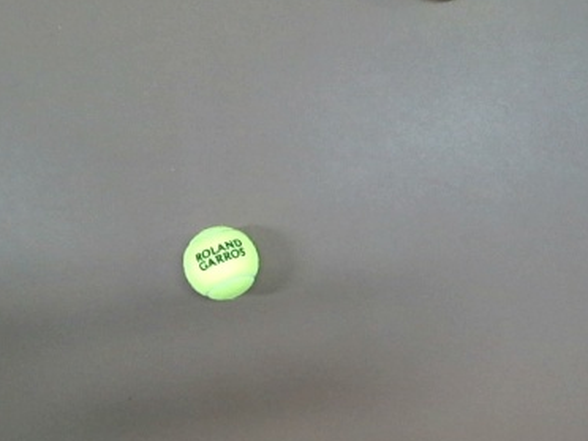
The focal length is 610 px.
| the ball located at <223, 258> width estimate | 2.6 inches |
